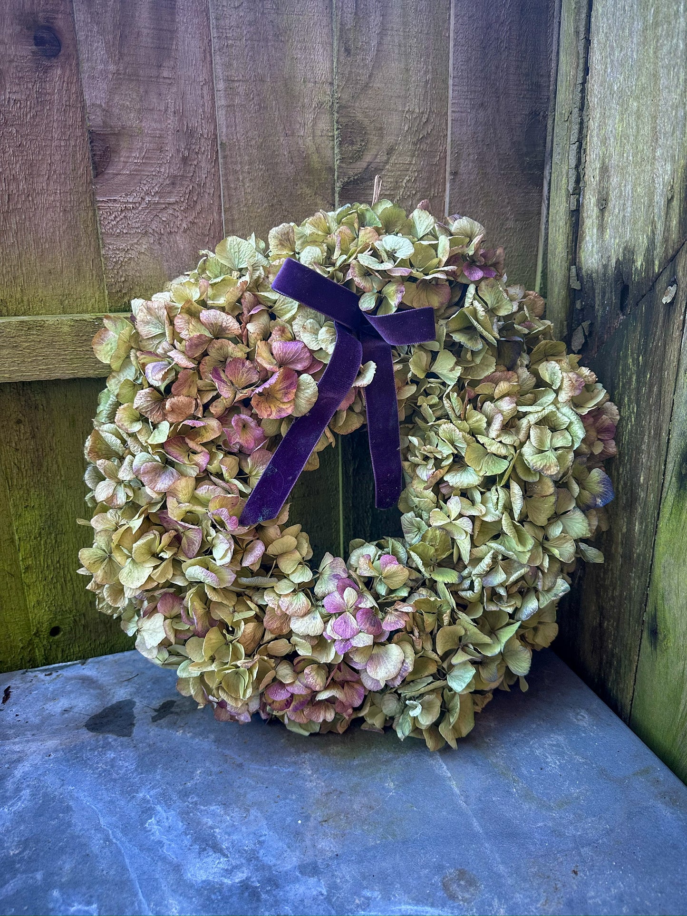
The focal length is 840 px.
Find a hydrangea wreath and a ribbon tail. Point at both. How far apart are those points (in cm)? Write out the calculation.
Hydrangea wreath: at (455, 470), depth ≈ 62.3 cm
Ribbon tail: at (304, 432), depth ≈ 60.7 cm
Difference in the image plane ≈ 11.5 cm
Depth difference = 62.3 - 60.7 = 1.6 cm
Total distance = √(difference in the image plane² + depth difference²) = √(11.5² + 1.6²) = 11.6 cm
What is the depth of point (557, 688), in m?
0.72
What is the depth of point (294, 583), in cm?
62.0
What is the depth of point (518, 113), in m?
0.75
